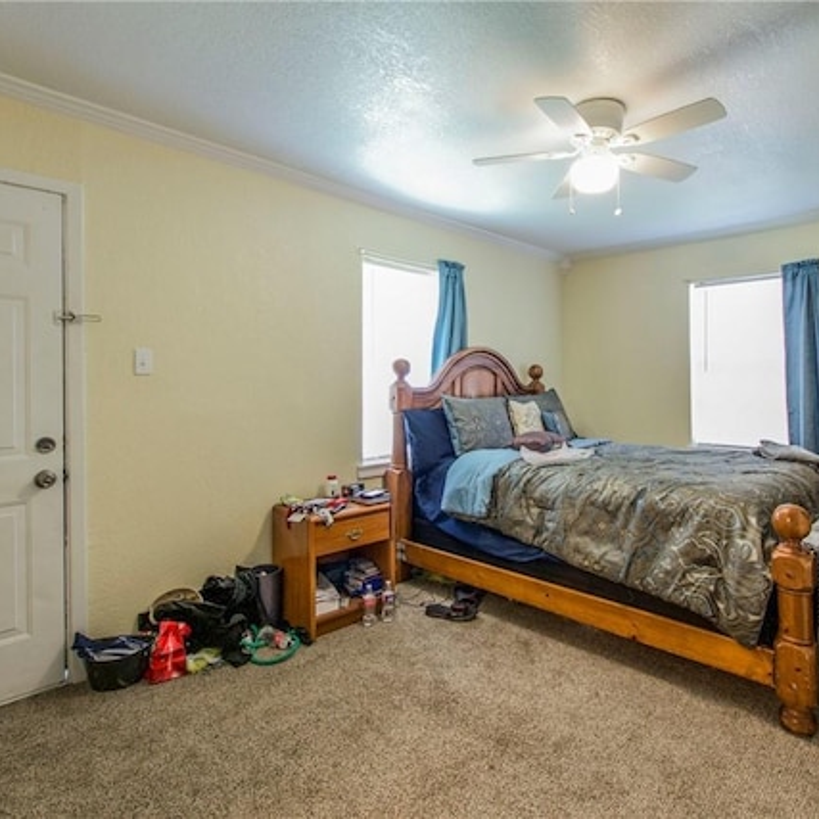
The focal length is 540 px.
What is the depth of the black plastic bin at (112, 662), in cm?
228.3
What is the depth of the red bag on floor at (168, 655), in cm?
238.5
